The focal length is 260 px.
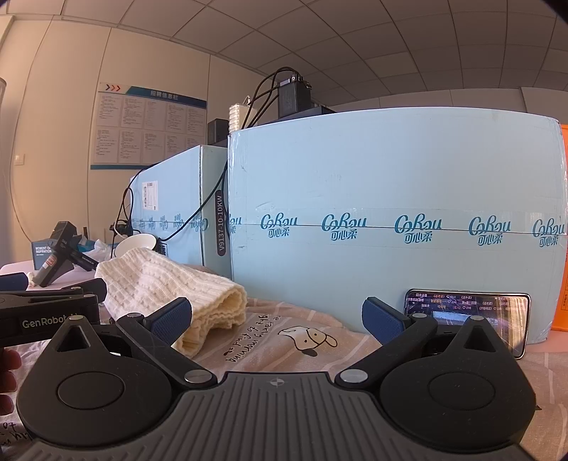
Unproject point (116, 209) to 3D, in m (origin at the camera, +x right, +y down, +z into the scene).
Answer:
(-1.313, -0.216, 1.907)

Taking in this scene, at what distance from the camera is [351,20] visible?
5.869ft

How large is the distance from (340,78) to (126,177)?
9.724 ft

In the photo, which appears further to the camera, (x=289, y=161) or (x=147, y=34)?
(x=147, y=34)

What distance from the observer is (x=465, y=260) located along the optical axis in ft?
0.769

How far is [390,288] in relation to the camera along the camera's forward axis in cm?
28.1

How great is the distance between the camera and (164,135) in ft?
7.139

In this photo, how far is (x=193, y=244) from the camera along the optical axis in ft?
1.561

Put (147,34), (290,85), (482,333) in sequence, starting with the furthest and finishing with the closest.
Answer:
(147,34) > (290,85) > (482,333)

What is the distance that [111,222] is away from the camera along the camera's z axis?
188.1 centimetres

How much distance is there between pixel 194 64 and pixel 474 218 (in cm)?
295.0

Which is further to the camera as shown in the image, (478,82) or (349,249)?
(478,82)

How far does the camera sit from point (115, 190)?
1882 millimetres

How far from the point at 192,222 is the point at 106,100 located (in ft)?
6.888

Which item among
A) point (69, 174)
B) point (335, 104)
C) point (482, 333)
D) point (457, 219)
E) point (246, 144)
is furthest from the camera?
point (335, 104)

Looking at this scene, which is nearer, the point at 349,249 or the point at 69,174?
the point at 349,249

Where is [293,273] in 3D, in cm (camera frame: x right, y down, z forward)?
(2.5, 5.0, 34.4)

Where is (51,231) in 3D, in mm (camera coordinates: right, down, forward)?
(-1690, -34, 1476)

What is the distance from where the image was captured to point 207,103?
8.189ft

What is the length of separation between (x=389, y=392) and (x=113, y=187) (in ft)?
7.577

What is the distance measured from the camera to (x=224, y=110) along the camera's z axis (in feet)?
8.777

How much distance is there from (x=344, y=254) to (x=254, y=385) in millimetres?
267

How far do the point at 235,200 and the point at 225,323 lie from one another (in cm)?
17.5
